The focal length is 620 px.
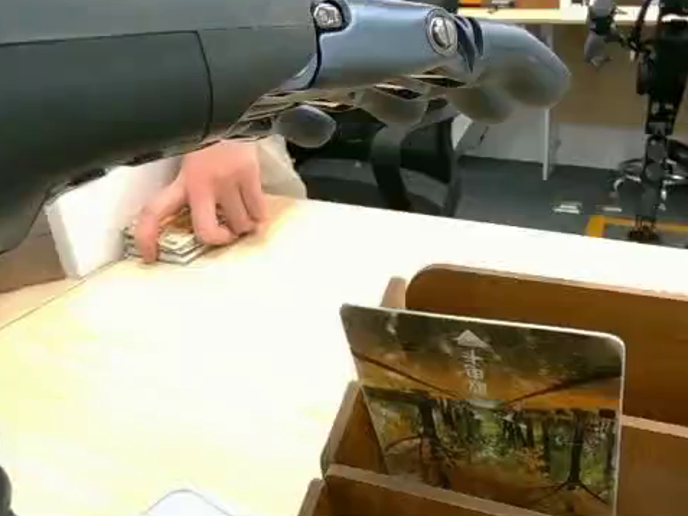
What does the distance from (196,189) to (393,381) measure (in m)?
0.382

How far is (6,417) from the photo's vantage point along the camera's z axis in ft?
1.080

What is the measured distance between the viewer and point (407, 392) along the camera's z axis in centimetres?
12.9

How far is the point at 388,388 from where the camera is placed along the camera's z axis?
0.431ft

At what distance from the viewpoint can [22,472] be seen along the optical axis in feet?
0.947

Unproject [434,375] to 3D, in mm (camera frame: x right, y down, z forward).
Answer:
(18, 24, 123)

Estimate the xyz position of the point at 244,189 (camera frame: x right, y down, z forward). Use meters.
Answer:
(-0.077, -0.054, 0.501)

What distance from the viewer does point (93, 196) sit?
0.480 m

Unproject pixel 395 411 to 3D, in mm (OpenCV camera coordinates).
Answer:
(12, 34, 134)

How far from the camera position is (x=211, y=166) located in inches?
19.18

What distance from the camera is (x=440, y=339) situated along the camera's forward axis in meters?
0.117

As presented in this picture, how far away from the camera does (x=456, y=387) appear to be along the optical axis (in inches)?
4.82

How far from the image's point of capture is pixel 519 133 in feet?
9.245
